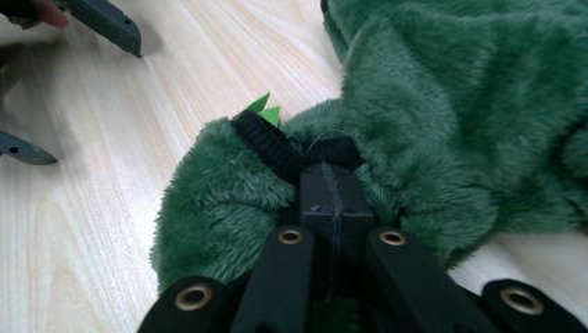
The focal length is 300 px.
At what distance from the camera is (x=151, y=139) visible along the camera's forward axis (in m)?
0.16

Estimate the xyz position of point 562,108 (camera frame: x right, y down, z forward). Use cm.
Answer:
(7.6, -1.6, 8.5)

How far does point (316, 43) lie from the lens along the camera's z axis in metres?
0.17

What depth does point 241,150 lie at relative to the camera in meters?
0.10

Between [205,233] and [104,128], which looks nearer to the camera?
[205,233]

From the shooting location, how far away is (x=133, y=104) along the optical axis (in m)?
0.17

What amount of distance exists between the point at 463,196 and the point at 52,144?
207mm

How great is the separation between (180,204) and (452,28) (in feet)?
0.36

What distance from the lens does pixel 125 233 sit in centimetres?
13.6

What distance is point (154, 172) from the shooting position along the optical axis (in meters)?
0.15

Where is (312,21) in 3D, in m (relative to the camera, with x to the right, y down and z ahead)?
(0.011, -0.086, 0.179)

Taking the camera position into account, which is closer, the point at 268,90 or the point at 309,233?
the point at 309,233

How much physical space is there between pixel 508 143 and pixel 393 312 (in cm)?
6.4

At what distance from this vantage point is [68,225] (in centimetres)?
14.4

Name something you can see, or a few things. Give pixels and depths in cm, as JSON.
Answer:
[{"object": "fuzzy green costume", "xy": [429, 118], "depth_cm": 10.3}]

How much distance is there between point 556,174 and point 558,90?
0.087 ft

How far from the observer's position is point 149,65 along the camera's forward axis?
0.19 m

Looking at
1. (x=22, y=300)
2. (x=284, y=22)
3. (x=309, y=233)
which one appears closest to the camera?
(x=309, y=233)
